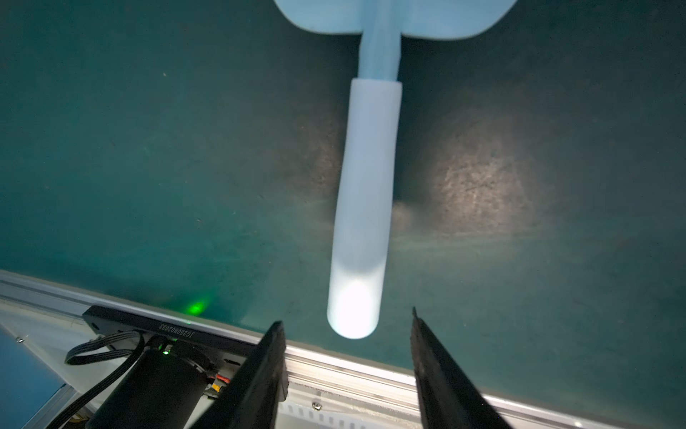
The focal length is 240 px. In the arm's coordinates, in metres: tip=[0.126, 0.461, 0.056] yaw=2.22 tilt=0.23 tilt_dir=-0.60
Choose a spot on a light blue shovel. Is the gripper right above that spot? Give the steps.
Light blue shovel: pixel (365, 185)
Where the gripper would land: (358, 324)
Offset right in the image: about -0.002 m
Offset up in the image: about 0.054 m
Image right, in the arm's axes = (cos(yaw), sin(yaw)) = (cos(2.22), sin(2.22)) = (-0.605, 0.797)
Image up, in the arm's axes = (-sin(yaw), cos(yaw)) = (-0.797, -0.605)
Move = offset right * image right + offset up * image up = -0.002 * (-0.605, 0.797) + 0.054 * (-0.797, -0.605) = (-0.042, -0.034) m
Target = tip + move = (0.126, 0.461) + (-0.042, -0.034) = (0.084, 0.427) m
Length of the move = sqrt((-0.042)^2 + (-0.034)^2) = 0.054 m
Lined up (within 0.02 m)? 0.054 >= 0.02, so no
